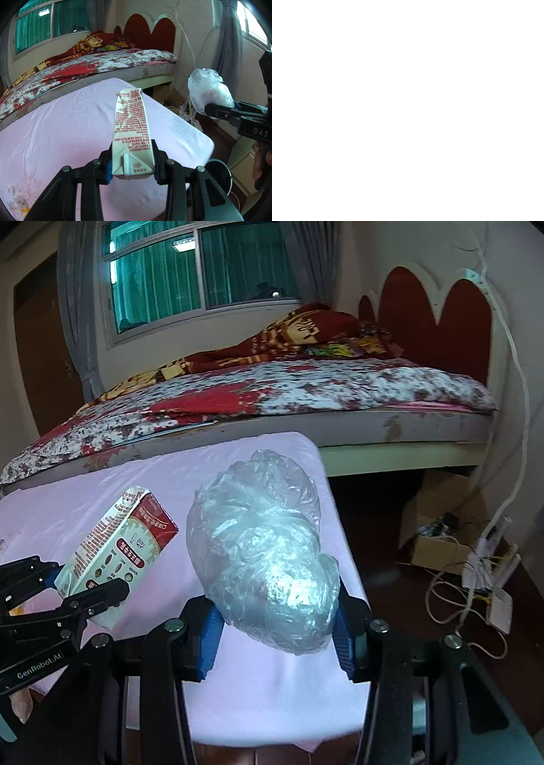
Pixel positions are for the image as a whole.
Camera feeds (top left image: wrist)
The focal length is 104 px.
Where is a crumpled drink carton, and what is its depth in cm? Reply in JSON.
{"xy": [131, 129], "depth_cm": 10.0}
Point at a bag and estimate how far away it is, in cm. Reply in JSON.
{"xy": [210, 95], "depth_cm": 11.0}
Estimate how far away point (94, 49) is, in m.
1.087
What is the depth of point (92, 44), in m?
1.030
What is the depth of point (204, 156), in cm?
19.4
